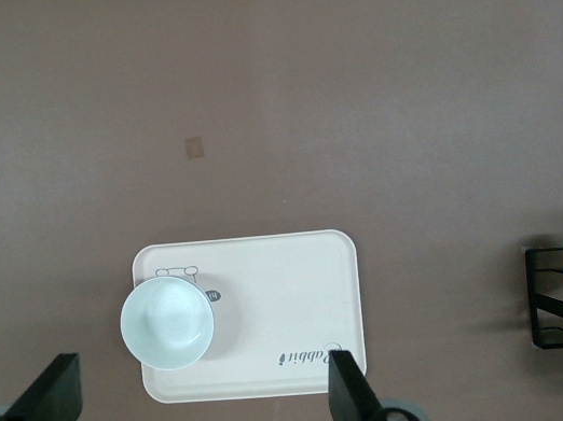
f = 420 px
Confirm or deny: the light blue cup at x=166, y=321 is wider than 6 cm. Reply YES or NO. YES.
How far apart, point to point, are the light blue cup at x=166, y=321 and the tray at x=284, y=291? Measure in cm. 16.5 cm.
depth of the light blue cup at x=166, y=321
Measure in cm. 56.8 cm.
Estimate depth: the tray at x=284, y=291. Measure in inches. 22.6 in.
